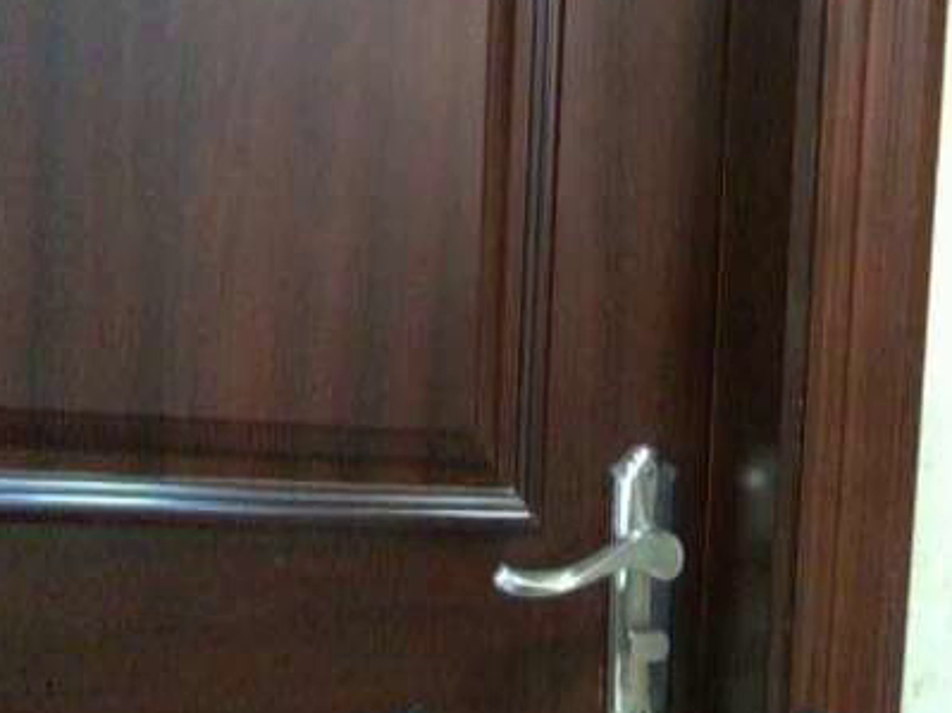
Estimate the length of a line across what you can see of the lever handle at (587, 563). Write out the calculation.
True size ≈ 11.3 cm
Opposite edges: (493, 577), (683, 550)
Apparent size = √((683 - 493)² + (577 - 550)²) = 192 px
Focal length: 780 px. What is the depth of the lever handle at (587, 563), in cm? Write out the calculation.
Distance = focal length × true size / apparent size = 780 × 11.3 / 192 = 45.9 cm
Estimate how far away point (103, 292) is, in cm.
42.6
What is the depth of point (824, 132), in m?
0.411
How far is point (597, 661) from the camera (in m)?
0.500
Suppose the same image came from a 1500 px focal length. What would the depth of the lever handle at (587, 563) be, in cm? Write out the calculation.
Distance = focal length × true size / apparent size = 1500 × 11.3 / 192 = 88.3 cm
